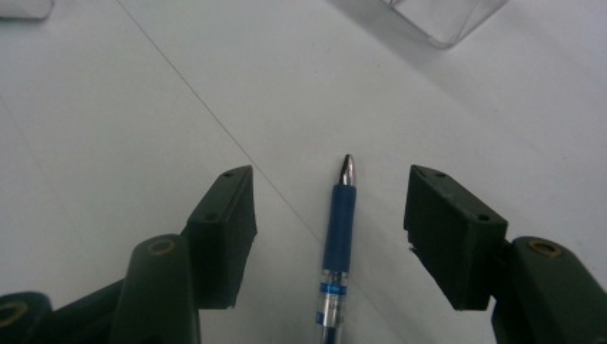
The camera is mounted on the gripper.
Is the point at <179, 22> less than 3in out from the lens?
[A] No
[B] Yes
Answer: A
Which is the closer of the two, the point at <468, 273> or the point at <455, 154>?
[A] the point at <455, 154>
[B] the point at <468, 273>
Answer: B
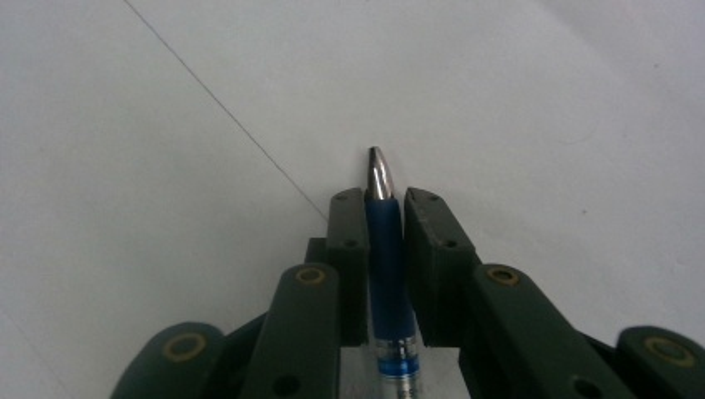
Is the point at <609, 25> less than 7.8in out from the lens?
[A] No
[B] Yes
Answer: B
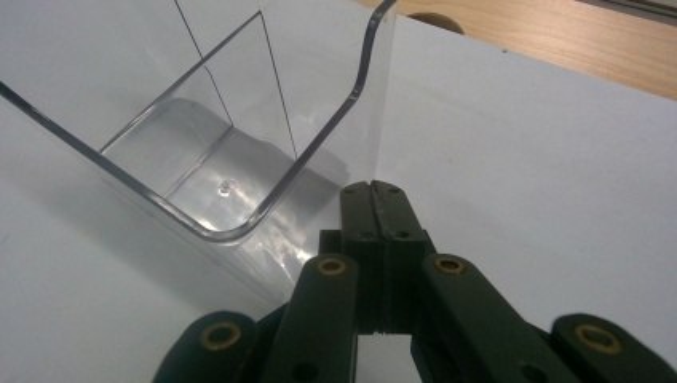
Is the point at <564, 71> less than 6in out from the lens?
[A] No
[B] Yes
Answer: A
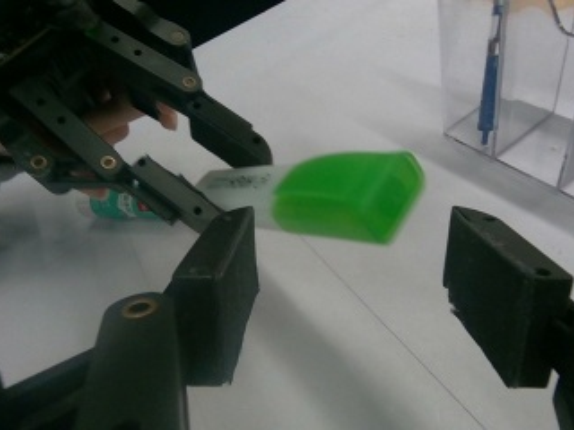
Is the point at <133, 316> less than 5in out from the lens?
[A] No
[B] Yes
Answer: B
